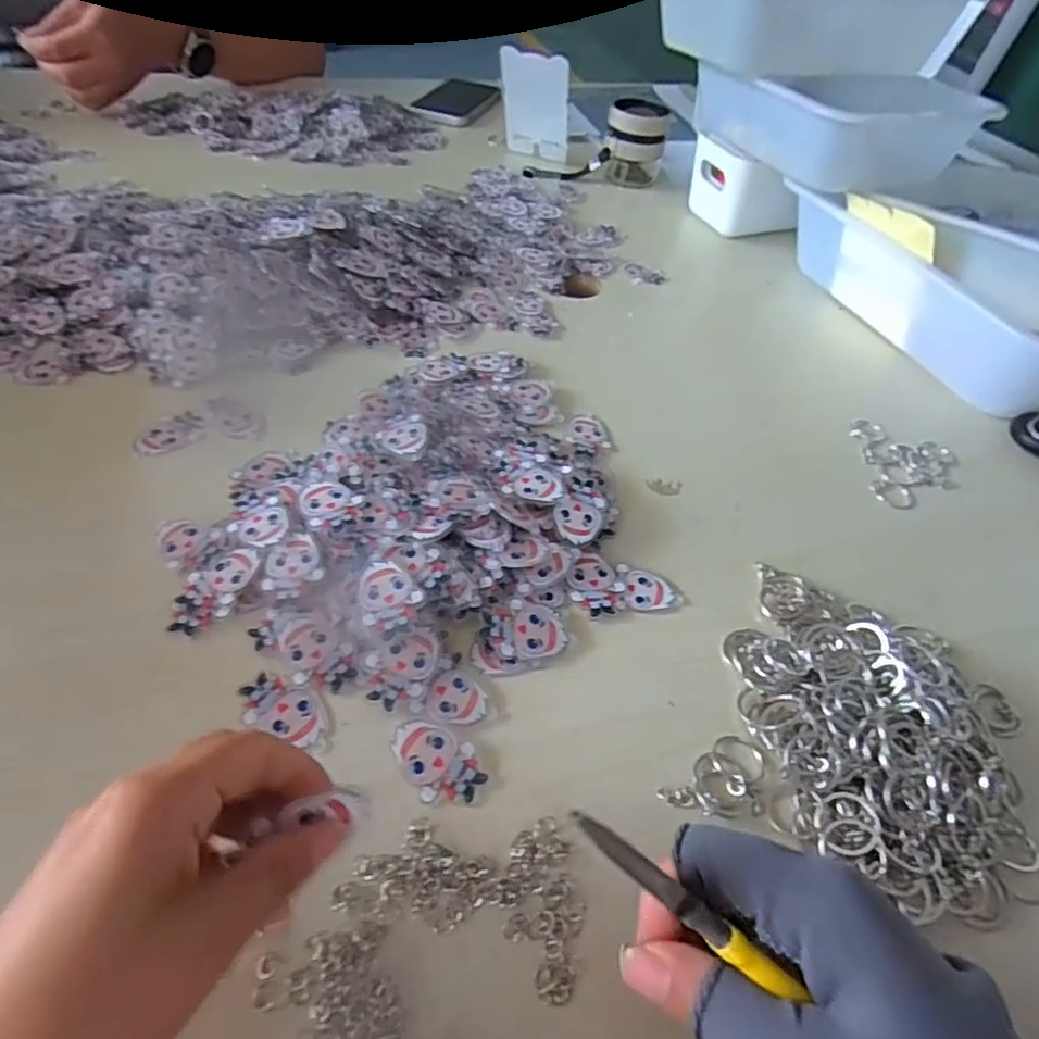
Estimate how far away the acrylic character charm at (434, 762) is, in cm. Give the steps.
Opposite edges: (396, 729), (474, 800)
Physical span ≈ 4.7 cm
Span in pixels = √((474 − 396)² + (800 − 729)²) = 105 px
Focal length ≈ 670 px
Distance from the camera = focal length × physical span ÷ span in pixels = 670 × 4.7 ÷ 105 = 30.0 cm
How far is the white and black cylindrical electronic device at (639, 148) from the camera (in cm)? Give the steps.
Opposite edges: (638, 97), (638, 187)
Physical span ≈ 10.1 cm
Span in pixels = 187 − 97 = 90 px
Distance from the camera = focal length × physical span ÷ span in pixels = 670 × 10.1 ÷ 90 = 75.2 cm
